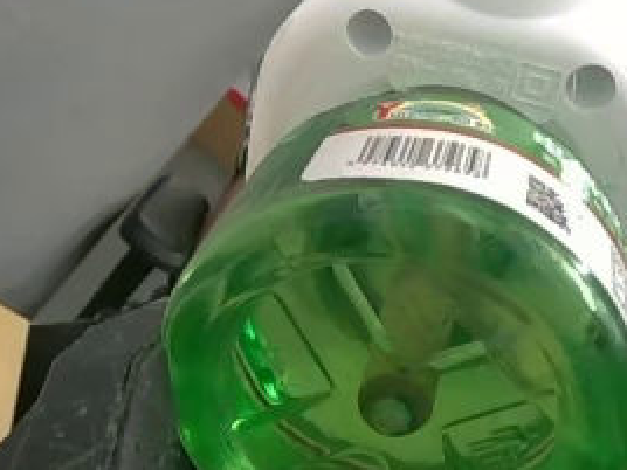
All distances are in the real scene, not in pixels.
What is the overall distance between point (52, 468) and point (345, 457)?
0.112 ft

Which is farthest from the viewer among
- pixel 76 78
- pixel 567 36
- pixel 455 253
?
pixel 76 78

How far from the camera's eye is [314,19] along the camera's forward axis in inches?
4.37

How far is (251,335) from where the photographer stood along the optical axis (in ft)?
0.291

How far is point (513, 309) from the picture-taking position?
0.266 ft

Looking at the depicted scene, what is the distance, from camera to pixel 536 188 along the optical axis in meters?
0.086

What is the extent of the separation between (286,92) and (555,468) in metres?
0.056

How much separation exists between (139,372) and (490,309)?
1.23 inches

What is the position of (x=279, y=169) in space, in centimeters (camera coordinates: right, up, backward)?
(-0.4, 0.7, -9.3)

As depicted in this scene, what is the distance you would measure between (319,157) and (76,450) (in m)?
0.037

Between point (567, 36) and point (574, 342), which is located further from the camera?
point (567, 36)

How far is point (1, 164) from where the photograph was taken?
842 mm

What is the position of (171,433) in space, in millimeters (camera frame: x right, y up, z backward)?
(-14, -19, -89)

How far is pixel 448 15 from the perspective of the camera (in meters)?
0.106

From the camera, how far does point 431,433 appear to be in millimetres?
90

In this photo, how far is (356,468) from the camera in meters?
0.093

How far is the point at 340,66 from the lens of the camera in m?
0.112

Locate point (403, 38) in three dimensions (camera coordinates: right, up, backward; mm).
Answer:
(10, 23, -108)

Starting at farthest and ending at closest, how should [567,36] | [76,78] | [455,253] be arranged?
[76,78]
[567,36]
[455,253]

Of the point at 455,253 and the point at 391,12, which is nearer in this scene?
the point at 455,253

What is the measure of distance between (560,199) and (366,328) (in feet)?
0.072

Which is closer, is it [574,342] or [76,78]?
[574,342]
